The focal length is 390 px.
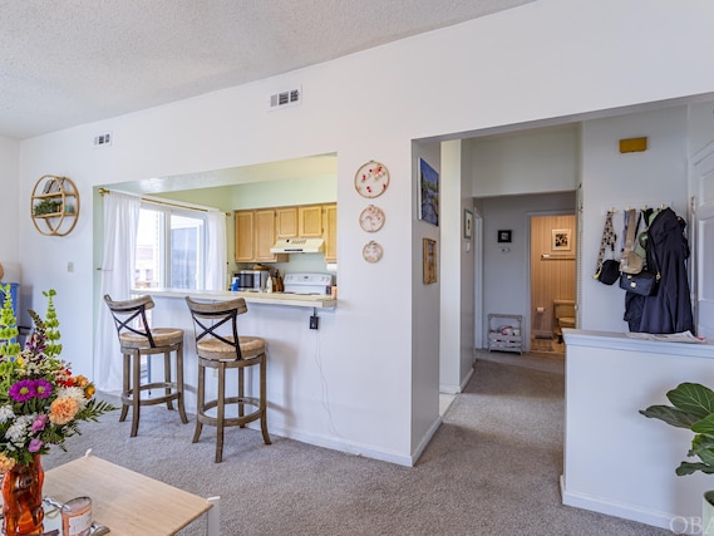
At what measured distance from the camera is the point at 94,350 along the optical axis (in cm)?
390

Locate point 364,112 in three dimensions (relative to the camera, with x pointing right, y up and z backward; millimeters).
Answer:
(47, 1075, -2665)

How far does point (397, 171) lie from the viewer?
2571 millimetres

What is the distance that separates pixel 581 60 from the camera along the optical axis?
2.10m

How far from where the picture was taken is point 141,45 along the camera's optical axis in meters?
2.52

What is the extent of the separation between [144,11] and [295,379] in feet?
8.44

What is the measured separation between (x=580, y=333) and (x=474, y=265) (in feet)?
10.2

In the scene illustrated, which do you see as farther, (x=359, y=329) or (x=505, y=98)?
(x=359, y=329)

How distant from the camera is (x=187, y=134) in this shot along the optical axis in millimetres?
3370

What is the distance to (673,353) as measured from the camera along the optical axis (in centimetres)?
198

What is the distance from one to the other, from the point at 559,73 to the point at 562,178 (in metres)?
2.69

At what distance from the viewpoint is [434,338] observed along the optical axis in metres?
3.07

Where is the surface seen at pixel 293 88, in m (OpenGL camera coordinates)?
(-0.49, 1.36, -2.90)

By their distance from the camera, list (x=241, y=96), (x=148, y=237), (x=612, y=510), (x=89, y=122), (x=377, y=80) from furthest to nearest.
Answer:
(x=148, y=237)
(x=89, y=122)
(x=241, y=96)
(x=377, y=80)
(x=612, y=510)

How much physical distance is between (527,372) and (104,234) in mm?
5174

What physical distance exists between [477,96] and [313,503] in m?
2.53

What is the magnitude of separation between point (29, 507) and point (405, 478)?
6.20ft

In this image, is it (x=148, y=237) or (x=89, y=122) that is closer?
(x=89, y=122)

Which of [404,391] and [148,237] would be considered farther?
[148,237]

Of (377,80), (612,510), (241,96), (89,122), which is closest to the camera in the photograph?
(612,510)

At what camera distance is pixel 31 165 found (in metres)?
4.28

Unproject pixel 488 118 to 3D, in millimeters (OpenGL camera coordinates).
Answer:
(775, 884, -2317)

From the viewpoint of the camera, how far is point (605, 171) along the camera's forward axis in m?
3.61
